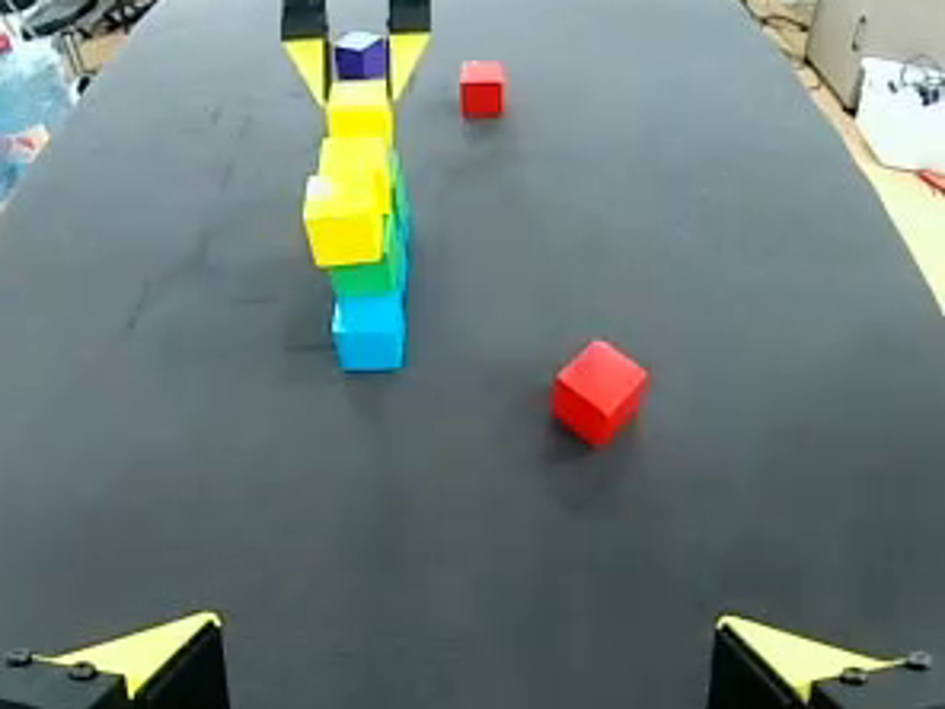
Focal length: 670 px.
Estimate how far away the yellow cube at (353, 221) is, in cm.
29.3
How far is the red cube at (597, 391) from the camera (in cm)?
30.9
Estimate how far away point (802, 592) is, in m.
0.256
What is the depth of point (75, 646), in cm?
25.5
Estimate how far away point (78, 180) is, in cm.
46.5
